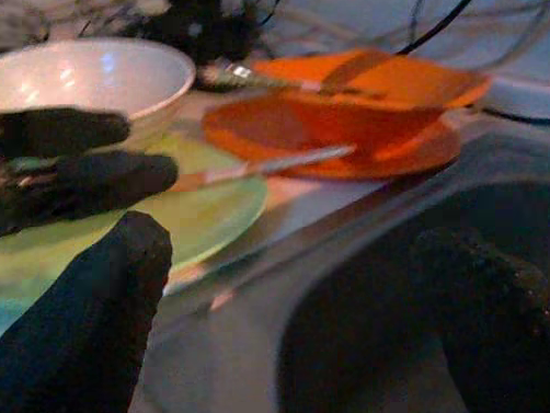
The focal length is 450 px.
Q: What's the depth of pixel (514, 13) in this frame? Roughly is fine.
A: 17 inches.
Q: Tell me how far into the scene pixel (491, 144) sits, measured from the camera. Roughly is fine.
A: 16 inches.
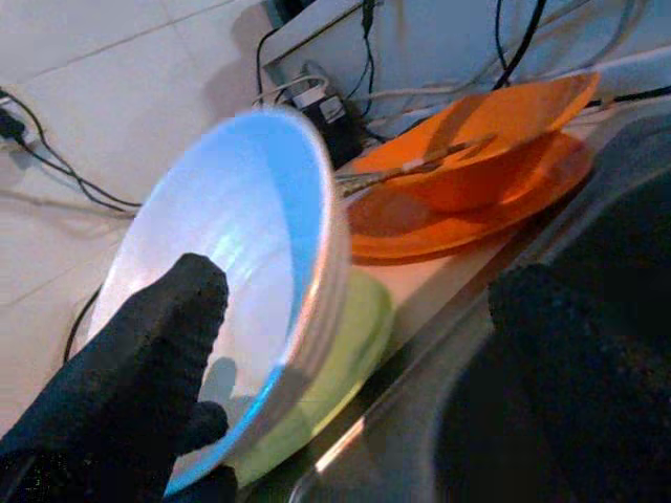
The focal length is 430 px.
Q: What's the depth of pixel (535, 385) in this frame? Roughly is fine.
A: 3 inches.
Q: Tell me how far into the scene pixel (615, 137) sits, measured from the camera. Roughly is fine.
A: 14 inches.
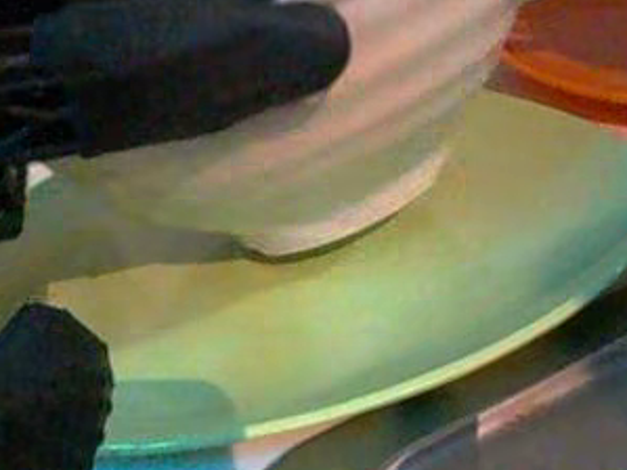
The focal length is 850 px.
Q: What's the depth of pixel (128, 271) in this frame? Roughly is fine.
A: 10 inches.
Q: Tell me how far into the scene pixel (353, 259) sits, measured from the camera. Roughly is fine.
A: 10 inches.
